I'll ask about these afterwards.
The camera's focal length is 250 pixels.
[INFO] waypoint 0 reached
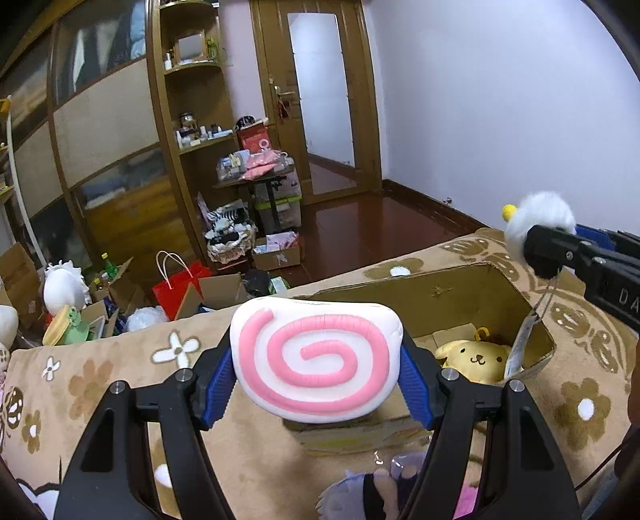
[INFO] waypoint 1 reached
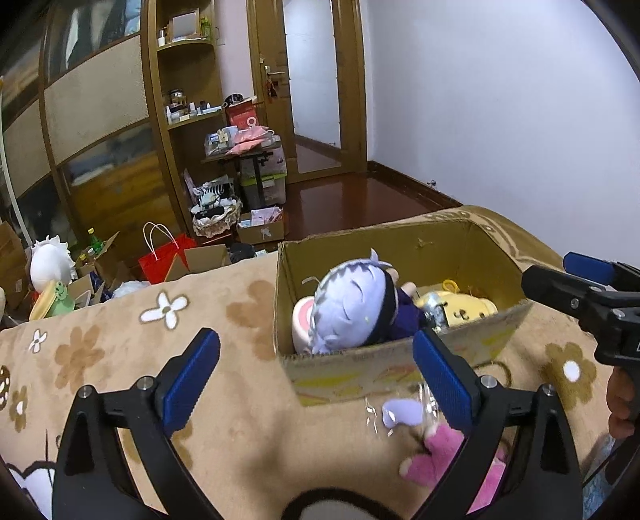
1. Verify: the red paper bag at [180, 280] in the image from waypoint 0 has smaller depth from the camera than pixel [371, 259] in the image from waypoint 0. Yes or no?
yes
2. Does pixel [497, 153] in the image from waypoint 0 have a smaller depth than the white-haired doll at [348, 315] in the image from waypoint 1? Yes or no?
no
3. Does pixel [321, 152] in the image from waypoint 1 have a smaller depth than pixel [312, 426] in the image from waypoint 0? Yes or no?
no
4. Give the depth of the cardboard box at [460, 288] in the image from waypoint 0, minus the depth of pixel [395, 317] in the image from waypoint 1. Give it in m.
0.075
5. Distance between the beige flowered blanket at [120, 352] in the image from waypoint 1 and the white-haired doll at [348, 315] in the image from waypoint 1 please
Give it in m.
0.358
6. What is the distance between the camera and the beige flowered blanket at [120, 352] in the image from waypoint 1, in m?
0.271
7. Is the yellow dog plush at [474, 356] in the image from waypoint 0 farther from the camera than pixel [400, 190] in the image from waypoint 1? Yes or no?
no
